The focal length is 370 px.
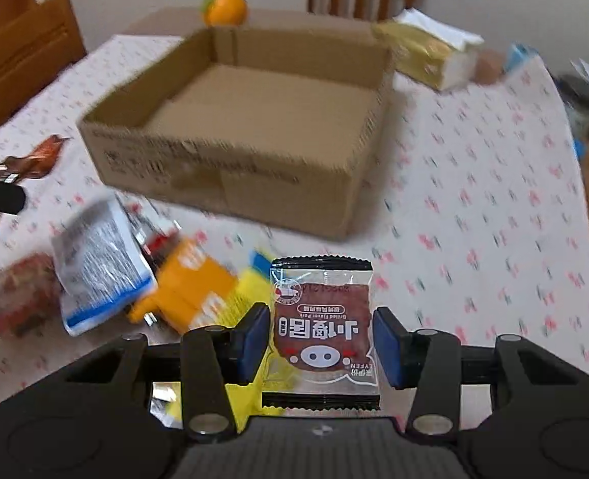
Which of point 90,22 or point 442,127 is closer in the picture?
point 442,127

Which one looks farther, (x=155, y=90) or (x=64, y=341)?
(x=155, y=90)

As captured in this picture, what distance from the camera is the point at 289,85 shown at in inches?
17.04

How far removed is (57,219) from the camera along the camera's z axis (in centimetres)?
32.0

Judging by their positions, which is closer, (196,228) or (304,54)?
(196,228)

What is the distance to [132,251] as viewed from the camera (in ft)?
0.828

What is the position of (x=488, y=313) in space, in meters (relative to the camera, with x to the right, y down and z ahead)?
(0.147, 0.058, 0.258)

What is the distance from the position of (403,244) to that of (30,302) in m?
0.305

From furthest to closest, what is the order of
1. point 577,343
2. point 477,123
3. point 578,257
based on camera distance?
point 477,123 → point 578,257 → point 577,343

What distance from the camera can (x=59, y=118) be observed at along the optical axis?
1.399 ft

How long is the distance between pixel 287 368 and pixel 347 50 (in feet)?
1.271

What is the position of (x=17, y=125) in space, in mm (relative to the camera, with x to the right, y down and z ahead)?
(-410, -161, 427)

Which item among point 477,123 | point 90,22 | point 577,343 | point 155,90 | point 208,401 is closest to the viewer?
point 208,401

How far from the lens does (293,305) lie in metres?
0.145

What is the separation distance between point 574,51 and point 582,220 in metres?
1.116

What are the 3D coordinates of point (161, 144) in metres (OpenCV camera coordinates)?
(-0.102, -0.071, 0.271)

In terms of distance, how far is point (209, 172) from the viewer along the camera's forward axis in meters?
0.279

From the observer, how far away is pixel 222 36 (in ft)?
1.425

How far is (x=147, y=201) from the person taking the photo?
33.0 cm

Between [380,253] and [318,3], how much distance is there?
1152mm

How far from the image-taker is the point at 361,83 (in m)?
0.428

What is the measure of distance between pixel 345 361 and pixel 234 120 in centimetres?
31.5

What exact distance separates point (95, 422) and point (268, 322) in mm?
83
